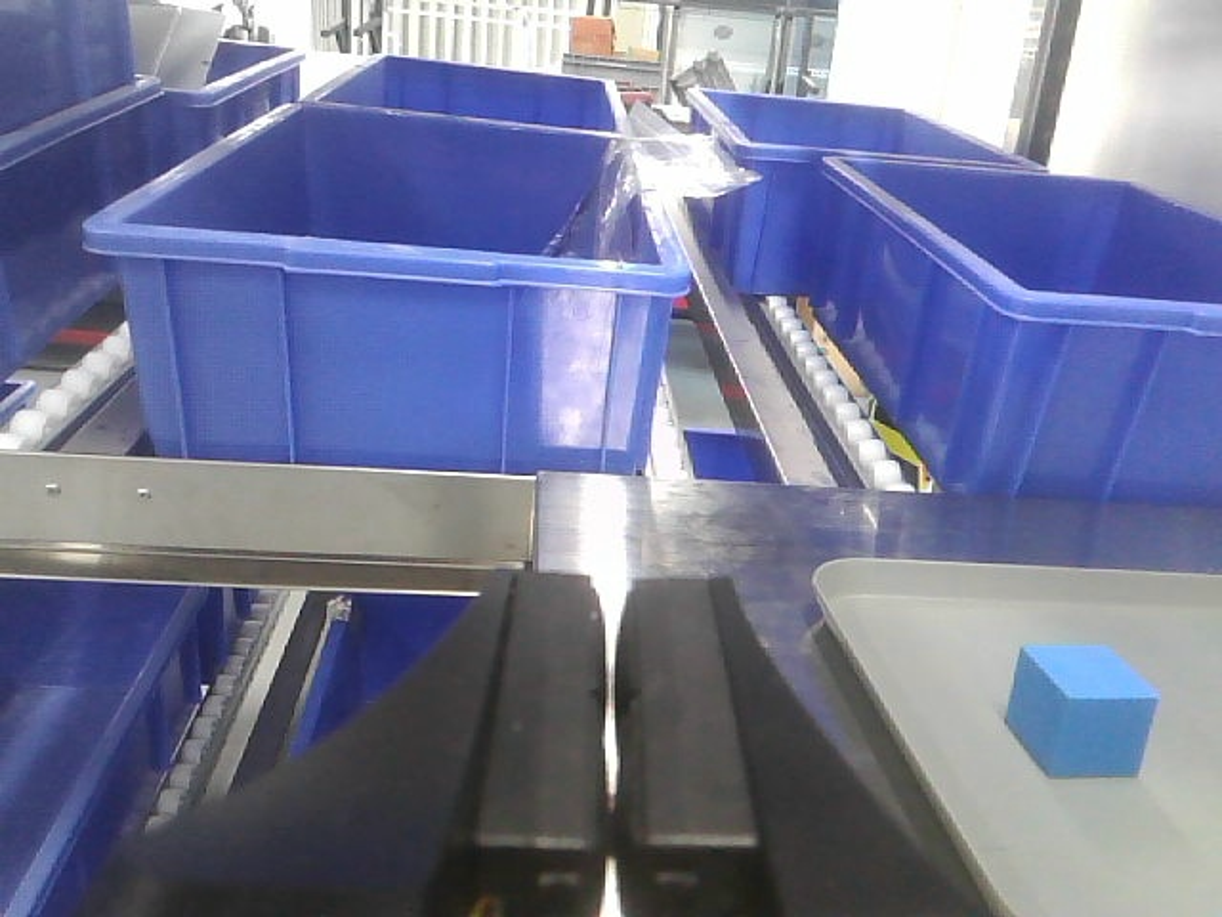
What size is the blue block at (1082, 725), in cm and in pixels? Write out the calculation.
Physical span ~ 4.6 cm
Endpoints: (1082, 646), (1082, 776)
Span in the image = 776 - 646 = 130 px
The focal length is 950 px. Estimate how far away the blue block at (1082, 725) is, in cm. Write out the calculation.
Depth = focal length * physical span / span in the image = 950 * 4.6 / 130 = 33.6 cm
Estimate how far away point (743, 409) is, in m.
0.752
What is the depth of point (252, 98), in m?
1.109
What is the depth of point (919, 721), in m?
0.371
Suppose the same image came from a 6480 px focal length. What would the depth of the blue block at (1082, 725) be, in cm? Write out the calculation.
Depth = focal length * physical span / span in the image = 6480 * 4.6 / 130 = 229.3 cm
